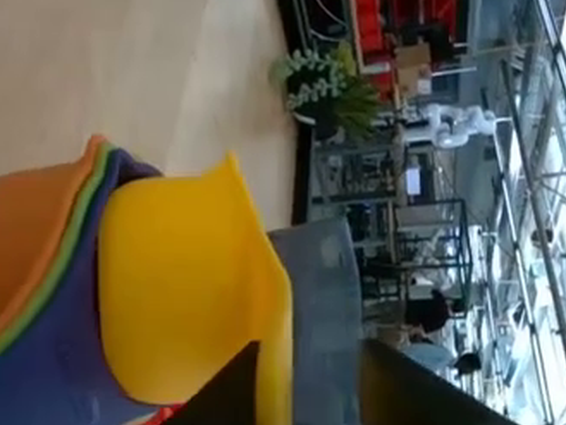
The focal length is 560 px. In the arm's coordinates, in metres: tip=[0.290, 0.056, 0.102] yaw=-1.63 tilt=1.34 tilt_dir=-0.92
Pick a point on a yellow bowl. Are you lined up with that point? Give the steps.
Yellow bowl: at (193, 274)
Going straight down, the gripper lands at: (70, 370)
Gap right in the image ≈ 0.011 m
Gap up in the image ≈ 0.024 m
Image right, in the arm's axes = (cos(yaw), sin(yaw)) = (cos(-1.63), sin(-1.63)) = (-0.059, -0.998)
Image up, in the arm's axes = (-sin(yaw), cos(yaw)) = (0.998, -0.059)
Move = gap right × image right + gap up × image up = 0.011 × (-0.059, -0.998) + 0.024 × (0.998, -0.059) = (0.023, -0.012) m
Goal = tip + move = (0.290, 0.056) + (0.023, -0.012) = (0.313, 0.044) m
Distance to move = √(0.023² + (-0.012)²) = 0.026 m
Lined up (within 0.02 m)? 0.026 ≥ 0.02, so no
